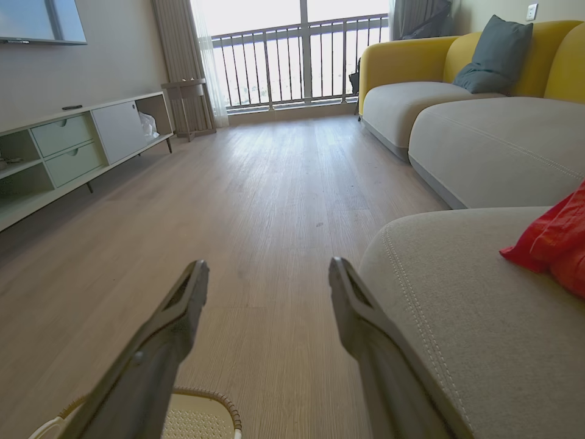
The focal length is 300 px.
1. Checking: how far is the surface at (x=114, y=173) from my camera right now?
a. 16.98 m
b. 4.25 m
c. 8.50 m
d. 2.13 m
d
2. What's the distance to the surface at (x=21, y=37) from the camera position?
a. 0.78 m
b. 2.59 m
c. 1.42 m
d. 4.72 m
c
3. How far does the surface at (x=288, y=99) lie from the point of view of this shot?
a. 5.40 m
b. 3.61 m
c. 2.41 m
b
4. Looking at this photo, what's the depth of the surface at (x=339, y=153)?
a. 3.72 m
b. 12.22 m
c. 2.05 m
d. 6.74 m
c
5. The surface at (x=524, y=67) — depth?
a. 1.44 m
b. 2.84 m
a
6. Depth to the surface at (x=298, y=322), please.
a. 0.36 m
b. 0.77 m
b
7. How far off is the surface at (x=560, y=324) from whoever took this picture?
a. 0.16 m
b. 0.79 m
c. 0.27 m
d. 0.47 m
c
